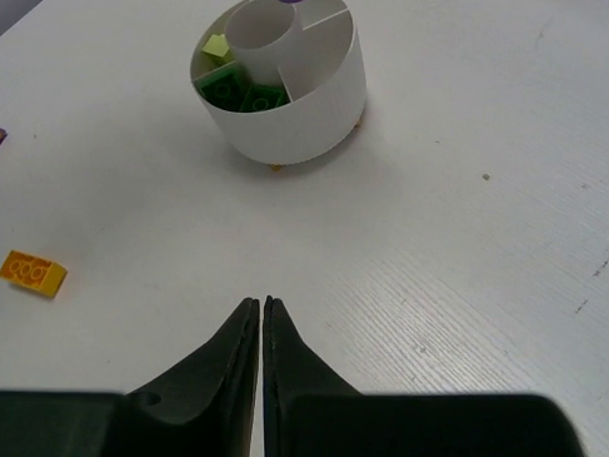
<question>Turn the image upside down: which of the green lego at (261, 98) or the orange-yellow brick at (41, 276) would now appear higher? Format: JSON</question>
<answer>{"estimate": "the orange-yellow brick"}</answer>
<question>From the camera's view, the space between the orange-yellow brick at (41, 276) and the green lego at (261, 98) lies on which side of the orange-yellow brick at (41, 276), right or left? Format: JSON</question>
<answer>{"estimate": "right"}</answer>
<question>Ranked by vertical place in the image, with rank 1 nearest the top edge, which of the green lego at (261, 98) or the orange-yellow brick at (41, 276) has the higher-numbered rank? Format: JSON</question>
<answer>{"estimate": "the orange-yellow brick"}</answer>
<question>The orange-yellow brick at (41, 276) lands on which side, left or right, if the image is flipped side-to-side? Format: JSON</question>
<answer>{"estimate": "right"}</answer>
